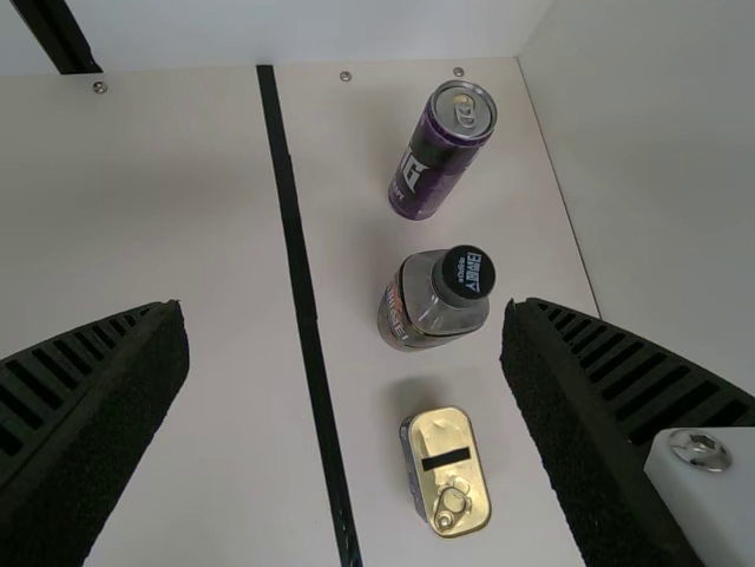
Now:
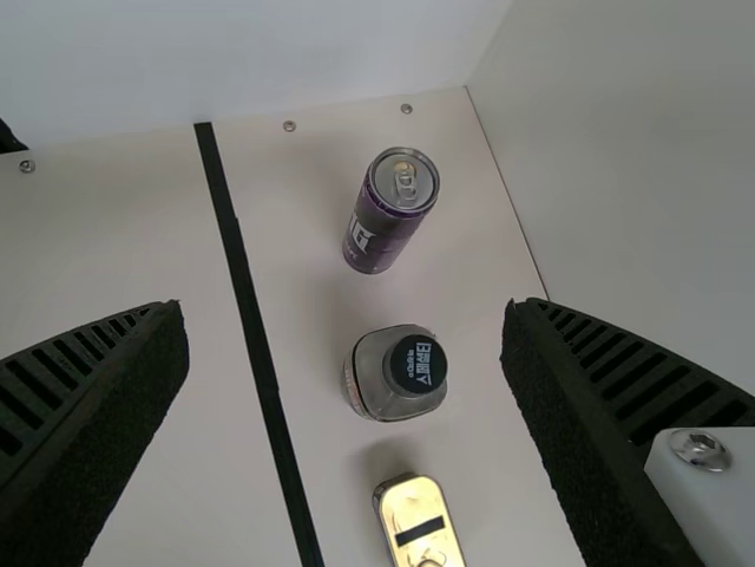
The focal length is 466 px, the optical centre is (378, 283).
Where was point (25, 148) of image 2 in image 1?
[100, 70]
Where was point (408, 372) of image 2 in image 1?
[458, 278]
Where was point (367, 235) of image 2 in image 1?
[419, 169]
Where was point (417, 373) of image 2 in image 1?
[466, 280]
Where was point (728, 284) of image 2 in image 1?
out of view
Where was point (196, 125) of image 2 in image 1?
[258, 67]
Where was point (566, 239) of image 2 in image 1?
[608, 201]
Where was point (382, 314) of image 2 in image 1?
hidden
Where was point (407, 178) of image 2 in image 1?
[466, 109]
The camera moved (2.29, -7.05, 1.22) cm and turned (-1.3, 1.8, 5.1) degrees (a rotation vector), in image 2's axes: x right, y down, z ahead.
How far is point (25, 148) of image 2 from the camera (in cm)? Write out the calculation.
Match in image 1: (100, 70)
Lens distortion: small
Corrected for the turn = (100, 70) rotated by (1.3, -1.8, -5.1) degrees = (58, 80)
Shift in y = 80 - 148 = -68 px
Pixels from centre = 80 - 283 = -203 px
Depth = (focal length · move down - pixels from centre · move ahead) / shift = (466 · (-7.05) - (-203) · 1.22) / (-68) = (-3285.3 - (-247.66)) / (-68) = -3037.64 / (-68) = 44.7 cm
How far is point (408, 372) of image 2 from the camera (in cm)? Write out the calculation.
Match in image 1: (458, 278)
Lens distortion: small
Corrected for the turn = (458, 278) rotated by (1.3, -1.8, -5.1) degrees = (442, 261)
Shift in y = 261 - 372 = -111 px
Pixels from centre = 261 - 283 = -22 px
Depth = (focal length · move down - pixels from centre · move ahead) / shift = (466 · (-7.05) - (-22) · 1.22) / (-111) = (-3285.3 - (-26.84)) / (-111) = -3258.46 / (-111) = 29.4 cm
